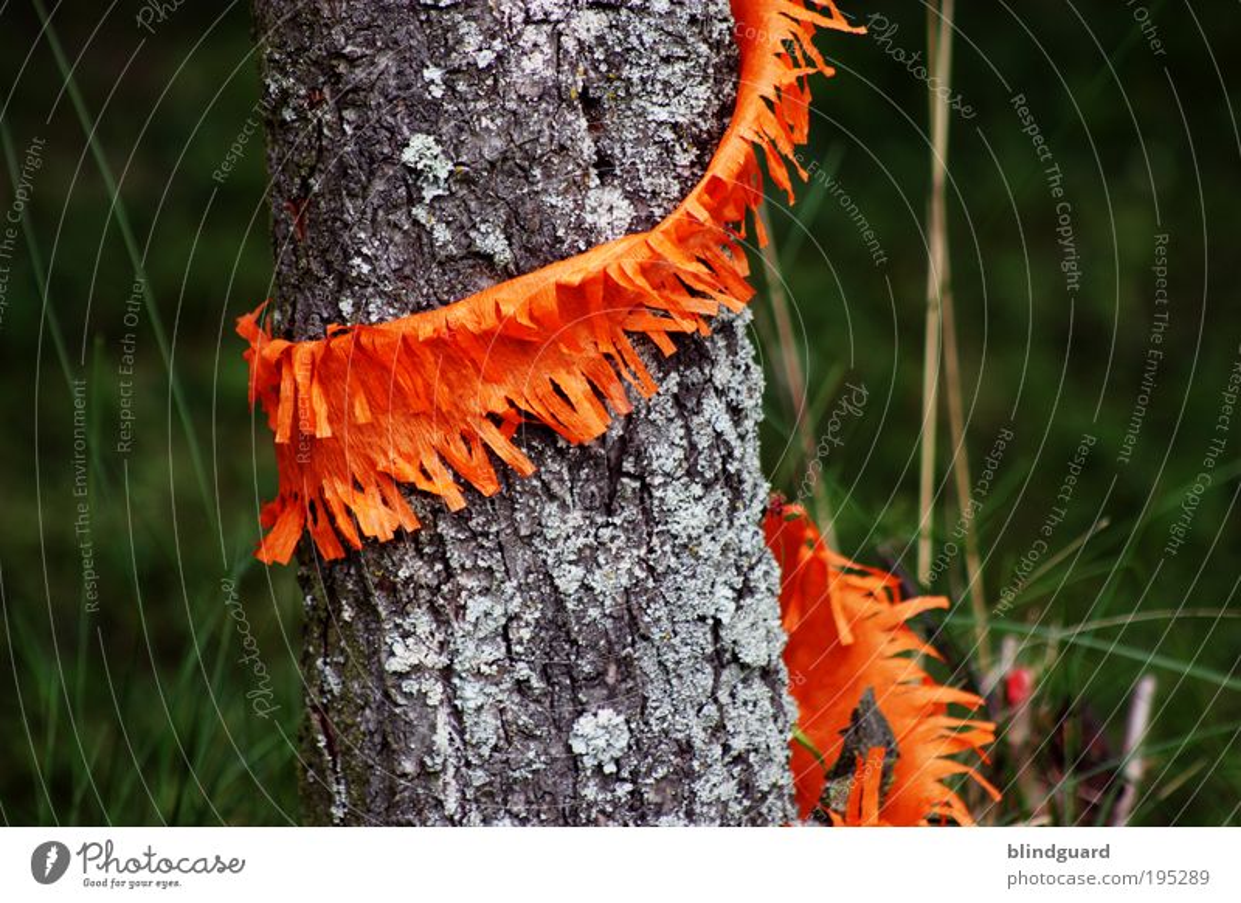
**Question:** Depth to the orange crepe paper streamer near (858, 661), please.
**Answer:** Maybe 674 millimetres.

**Question:** Is the thin brown twig near (1134, 748) farther from the camera than the spot at pixel (1190, 563), or is it the other way around?
**Answer:** The spot at pixel (1190, 563), I'd say.

**Question:** If you stretched a string from the thin brown twig near (1134, 748) straight to the orange crepe paper streamer near (858, 661), how long would it be?
**Answer:** Around 121 millimetres.

**Question:** How far away does the spot at pixel (283, 110) sit from the point where this was shot?
**Answer:** I'd estimate 581 millimetres.

**Question:** How far is the spot at pixel (1190, 563) located from the spot at pixel (388, 312)?
**Answer:** That's roughly 560 millimetres.

**Question:** depth of the spot at pixel (400, 267)
**Answer:** Depth: 573 millimetres.

**Question:** Distance, the spot at pixel (283, 110) to the spot at pixel (400, 267)?
**Answer:** Approximately 62 millimetres.

**Question:** Along the viewing direction, how far away is the spot at pixel (388, 312)?
**Answer:** About 576 millimetres from the camera.

